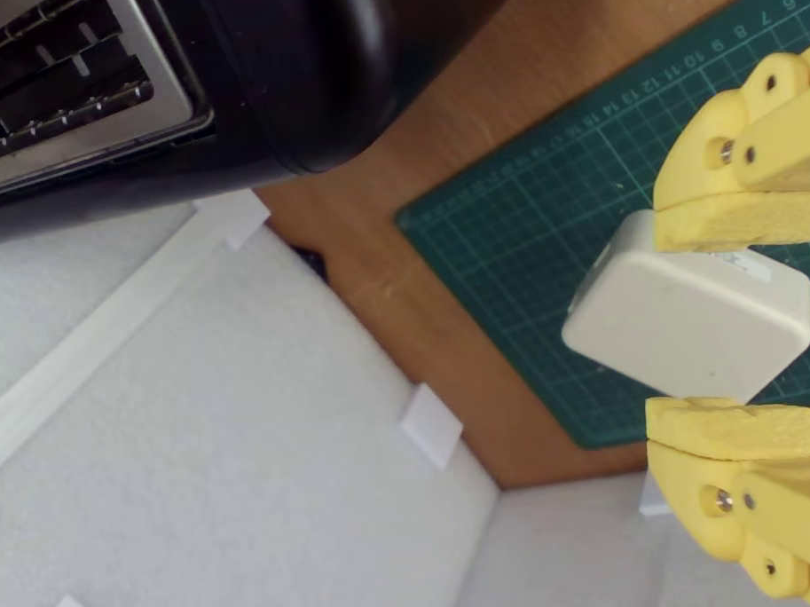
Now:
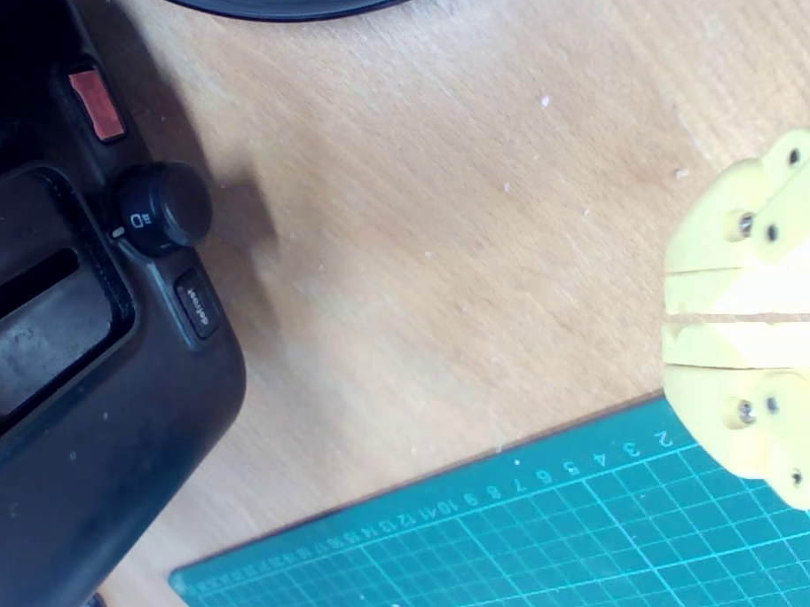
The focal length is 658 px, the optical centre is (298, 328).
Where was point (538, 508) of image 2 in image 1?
[774, 44]
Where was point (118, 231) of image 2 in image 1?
out of view
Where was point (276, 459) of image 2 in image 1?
[529, 56]
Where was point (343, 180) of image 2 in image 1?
out of view
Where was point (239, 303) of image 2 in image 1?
out of view
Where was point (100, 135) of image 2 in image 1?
out of view
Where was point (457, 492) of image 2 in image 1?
[703, 44]
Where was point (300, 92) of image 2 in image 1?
out of view
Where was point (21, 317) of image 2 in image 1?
out of view
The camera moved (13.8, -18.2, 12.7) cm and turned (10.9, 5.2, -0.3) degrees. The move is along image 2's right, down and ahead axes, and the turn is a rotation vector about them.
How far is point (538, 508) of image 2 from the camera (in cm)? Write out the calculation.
In image 1: (774, 44)
Lens distortion: small
Corrected for the turn = (774, 44) rotated by (-10.9, -5.2, 0.3) degrees = (666, 196)
Disparity in y = 196 - 508 = -312 px
Pixels from centre = 196 - 328 = -132 px
Depth = (focal length × move down - pixels from centre × move ahead) / disparity = (658 × (-18.2) - (-132) × 12.7) / (-312) = (-11975.6 - (-1676.4)) / (-312) = -10299.2 / (-312) = 33.0 cm
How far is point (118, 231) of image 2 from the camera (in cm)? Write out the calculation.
In image 1: out of view, so can't triangulate
Estimated depth ≈ 25.8 cm
